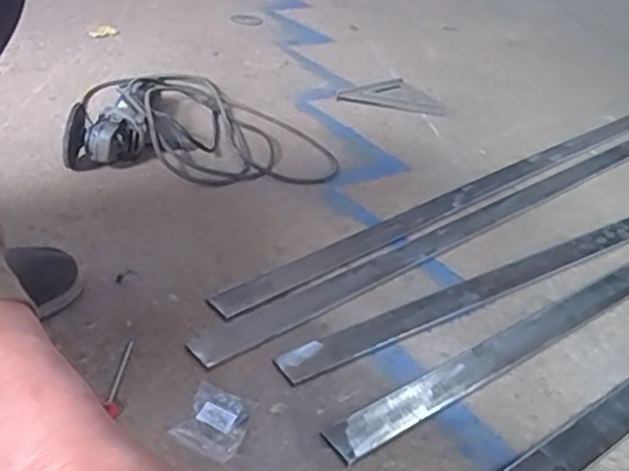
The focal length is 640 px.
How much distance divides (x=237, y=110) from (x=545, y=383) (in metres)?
0.745

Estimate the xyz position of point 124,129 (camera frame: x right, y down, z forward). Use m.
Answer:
(-0.280, -0.156, 0.932)

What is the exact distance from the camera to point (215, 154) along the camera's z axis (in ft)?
3.336

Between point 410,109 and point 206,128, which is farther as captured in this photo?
point 410,109

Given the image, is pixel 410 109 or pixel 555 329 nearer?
pixel 555 329

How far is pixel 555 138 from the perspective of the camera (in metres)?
1.252

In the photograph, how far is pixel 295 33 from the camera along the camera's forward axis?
169.3 centimetres

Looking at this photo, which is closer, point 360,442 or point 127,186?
point 360,442

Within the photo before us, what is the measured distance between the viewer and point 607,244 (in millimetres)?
916

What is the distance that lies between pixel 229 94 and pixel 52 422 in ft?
3.653

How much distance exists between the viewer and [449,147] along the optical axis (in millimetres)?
1154

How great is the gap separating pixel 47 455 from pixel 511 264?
2.367ft

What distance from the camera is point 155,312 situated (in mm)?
691

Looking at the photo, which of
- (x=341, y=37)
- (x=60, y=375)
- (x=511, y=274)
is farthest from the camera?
(x=341, y=37)

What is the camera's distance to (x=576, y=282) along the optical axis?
833 mm

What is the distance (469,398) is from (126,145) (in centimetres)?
60.6

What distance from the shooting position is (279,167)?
100.2cm

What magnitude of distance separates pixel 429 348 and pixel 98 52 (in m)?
1.035

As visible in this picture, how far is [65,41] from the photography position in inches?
54.89

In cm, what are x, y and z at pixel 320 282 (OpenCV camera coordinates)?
(0.7, 5.6, 75.8)

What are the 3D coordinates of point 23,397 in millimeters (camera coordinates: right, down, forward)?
(-107, 59, 231)

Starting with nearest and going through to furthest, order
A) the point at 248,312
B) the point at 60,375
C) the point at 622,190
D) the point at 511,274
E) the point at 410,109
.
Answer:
the point at 60,375 → the point at 248,312 → the point at 511,274 → the point at 622,190 → the point at 410,109

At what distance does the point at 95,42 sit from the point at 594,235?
110.7 centimetres
